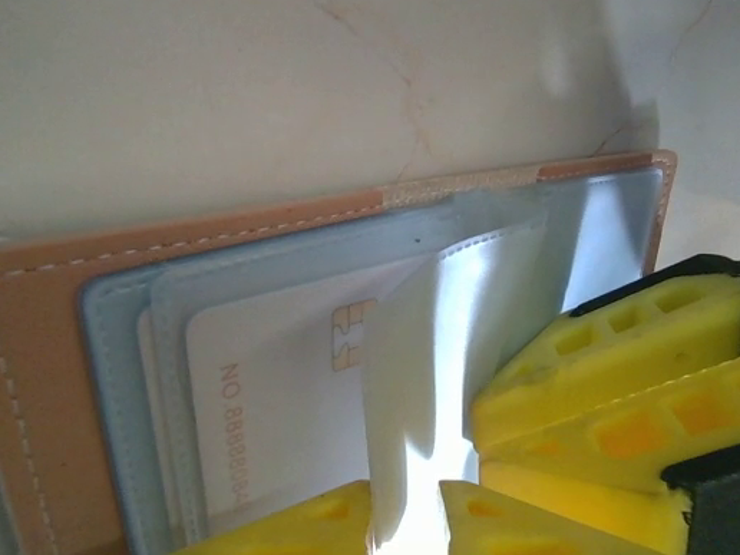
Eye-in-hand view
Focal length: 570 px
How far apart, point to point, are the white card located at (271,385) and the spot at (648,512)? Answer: They're about 6.0 centimetres apart.
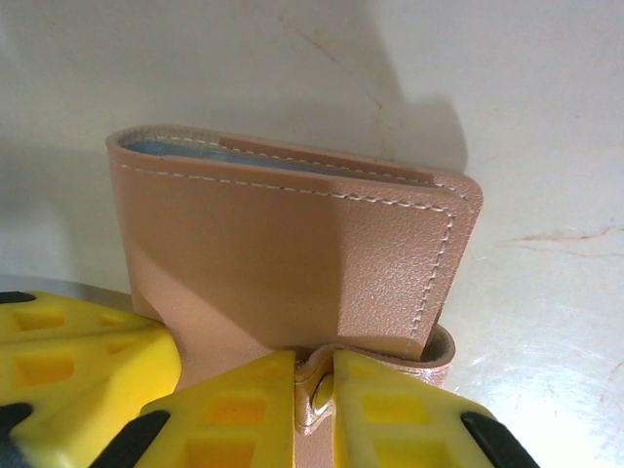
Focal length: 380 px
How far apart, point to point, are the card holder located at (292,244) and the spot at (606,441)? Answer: They're about 11.6 centimetres apart.
